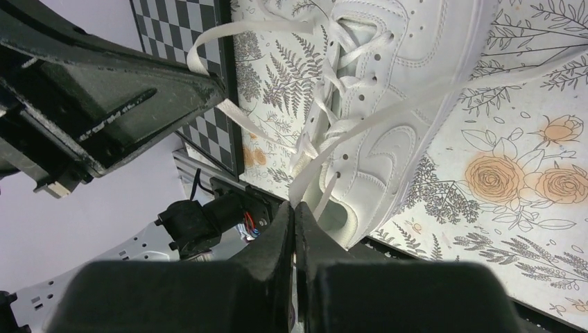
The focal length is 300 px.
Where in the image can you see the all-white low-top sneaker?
[430, 69]

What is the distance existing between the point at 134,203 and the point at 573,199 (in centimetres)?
81.4

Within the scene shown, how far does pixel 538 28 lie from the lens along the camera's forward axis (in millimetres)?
179

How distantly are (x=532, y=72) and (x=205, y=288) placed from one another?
0.774 feet

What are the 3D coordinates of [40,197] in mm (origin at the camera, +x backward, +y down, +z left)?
(-610, 57, 528)

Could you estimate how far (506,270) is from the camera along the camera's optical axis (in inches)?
9.88

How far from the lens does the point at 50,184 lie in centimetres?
15.1

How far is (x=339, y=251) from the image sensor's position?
0.084 meters

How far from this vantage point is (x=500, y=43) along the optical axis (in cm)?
19.5

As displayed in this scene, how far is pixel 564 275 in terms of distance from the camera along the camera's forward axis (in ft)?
0.723

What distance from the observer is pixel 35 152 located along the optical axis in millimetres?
152

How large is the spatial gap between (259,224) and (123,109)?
399 mm

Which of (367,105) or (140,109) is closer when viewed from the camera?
(140,109)

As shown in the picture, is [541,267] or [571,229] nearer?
[571,229]

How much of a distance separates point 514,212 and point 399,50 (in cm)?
15.7

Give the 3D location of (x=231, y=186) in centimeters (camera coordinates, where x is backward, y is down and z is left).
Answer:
(-57.7, 3.1, 12.5)

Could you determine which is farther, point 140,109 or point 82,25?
point 82,25

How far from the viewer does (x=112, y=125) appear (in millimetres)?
168
